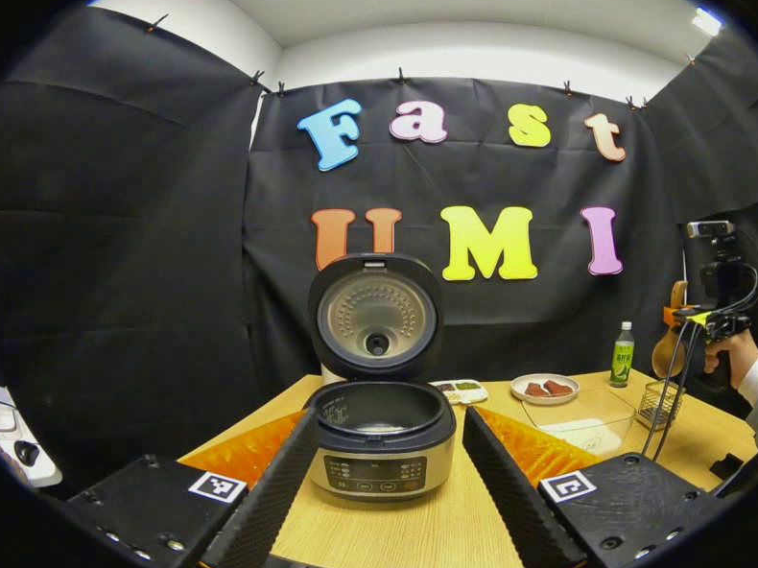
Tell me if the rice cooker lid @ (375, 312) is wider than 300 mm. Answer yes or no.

No

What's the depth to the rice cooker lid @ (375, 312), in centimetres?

Around 49.3 cm

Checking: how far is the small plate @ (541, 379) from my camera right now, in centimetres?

Around 80.7 cm

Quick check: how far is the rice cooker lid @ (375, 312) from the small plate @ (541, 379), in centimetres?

Around 62.5 cm

